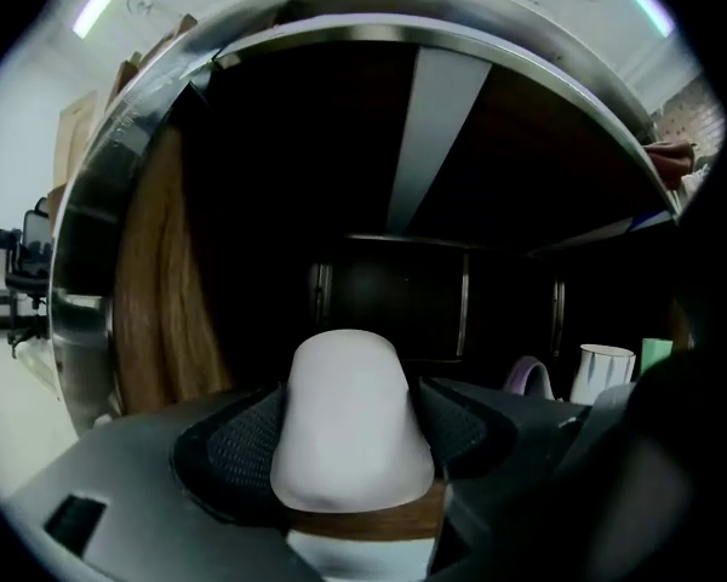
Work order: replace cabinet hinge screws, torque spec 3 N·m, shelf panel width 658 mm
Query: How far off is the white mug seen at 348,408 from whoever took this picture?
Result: 2.7 inches
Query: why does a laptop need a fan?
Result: The fan moves hot air away from the processor and other chips so they don't overheat.
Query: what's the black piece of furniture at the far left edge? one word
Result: Chair
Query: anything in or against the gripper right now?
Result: There's a smooth, rounded white thing in the middle between the dark mesh-like parts, but I can't tell if it's being held or is part of the gripper.
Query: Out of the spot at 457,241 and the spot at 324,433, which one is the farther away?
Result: The spot at 457,241
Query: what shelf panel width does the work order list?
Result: The work order lists a shelf panel width of 658 mm.
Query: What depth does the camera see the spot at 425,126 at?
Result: 4.9 inches
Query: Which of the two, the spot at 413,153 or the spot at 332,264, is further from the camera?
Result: The spot at 332,264
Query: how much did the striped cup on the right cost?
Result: Can't tell, the photo doesn't show what the cup cost.
